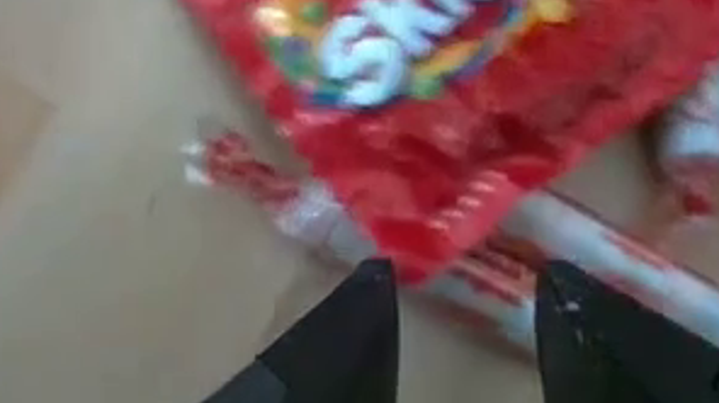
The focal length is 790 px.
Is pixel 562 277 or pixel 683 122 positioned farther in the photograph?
pixel 683 122

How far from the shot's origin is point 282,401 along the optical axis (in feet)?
0.22

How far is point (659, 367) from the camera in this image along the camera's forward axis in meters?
0.07

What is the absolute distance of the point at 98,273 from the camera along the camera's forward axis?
116mm

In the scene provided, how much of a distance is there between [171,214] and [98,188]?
11mm

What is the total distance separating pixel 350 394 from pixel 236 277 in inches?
2.13

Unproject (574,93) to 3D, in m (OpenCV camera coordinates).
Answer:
(0.033, -0.017, 0.118)

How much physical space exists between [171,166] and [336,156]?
26 millimetres

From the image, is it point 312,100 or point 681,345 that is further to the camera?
point 312,100

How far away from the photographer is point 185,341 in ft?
0.39

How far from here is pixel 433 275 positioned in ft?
0.38

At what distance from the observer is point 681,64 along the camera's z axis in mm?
123

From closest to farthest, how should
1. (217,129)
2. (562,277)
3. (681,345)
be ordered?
(681,345) < (562,277) < (217,129)

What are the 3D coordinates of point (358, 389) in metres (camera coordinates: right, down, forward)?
(0.000, 0.017, 0.071)

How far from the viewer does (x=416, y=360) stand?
0.411ft

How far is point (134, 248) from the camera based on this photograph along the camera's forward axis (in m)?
0.12

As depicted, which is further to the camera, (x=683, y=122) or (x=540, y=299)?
(x=683, y=122)

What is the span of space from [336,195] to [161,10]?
41 mm

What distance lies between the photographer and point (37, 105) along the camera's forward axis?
116 millimetres

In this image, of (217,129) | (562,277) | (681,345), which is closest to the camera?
(681,345)

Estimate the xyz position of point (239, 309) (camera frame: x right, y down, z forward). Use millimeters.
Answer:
(-18, 16, 120)

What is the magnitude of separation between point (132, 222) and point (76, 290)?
0.040 ft

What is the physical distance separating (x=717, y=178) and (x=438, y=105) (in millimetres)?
57
